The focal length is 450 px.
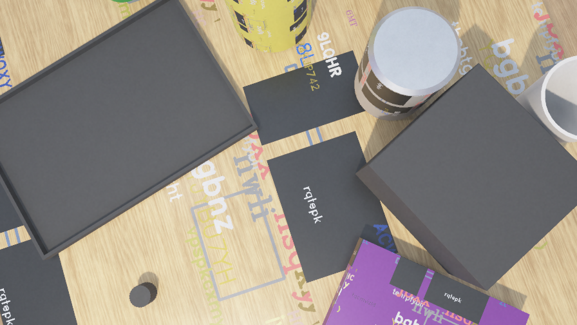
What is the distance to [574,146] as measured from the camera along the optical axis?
1.495 feet

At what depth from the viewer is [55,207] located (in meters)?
0.466

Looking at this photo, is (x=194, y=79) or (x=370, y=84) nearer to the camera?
(x=370, y=84)

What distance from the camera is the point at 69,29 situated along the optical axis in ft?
1.602

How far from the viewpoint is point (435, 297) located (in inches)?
16.65

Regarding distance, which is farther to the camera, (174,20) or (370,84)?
(174,20)

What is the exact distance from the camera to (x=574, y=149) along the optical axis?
0.455 meters

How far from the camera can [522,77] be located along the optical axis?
465 millimetres

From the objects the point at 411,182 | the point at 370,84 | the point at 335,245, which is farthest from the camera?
the point at 335,245

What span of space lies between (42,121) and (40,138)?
0.018 meters

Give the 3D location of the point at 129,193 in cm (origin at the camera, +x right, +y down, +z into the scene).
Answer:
(-16.3, 3.2, 46.5)

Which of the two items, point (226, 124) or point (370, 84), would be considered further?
point (226, 124)

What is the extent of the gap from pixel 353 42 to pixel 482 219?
0.736 ft

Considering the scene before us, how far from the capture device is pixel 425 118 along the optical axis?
0.366m

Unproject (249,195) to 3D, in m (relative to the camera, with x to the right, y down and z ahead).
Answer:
(-0.040, 0.034, 0.463)

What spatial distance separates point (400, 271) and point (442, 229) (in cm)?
8.7

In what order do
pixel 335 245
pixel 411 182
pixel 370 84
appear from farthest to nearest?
1. pixel 335 245
2. pixel 370 84
3. pixel 411 182

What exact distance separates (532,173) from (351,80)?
194 mm

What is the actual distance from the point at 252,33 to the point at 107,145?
19.0 centimetres

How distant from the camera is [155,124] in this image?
471mm

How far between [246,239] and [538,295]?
292mm

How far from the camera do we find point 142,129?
0.471 metres

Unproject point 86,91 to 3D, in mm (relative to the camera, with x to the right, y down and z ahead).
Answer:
(-212, -75, 477)
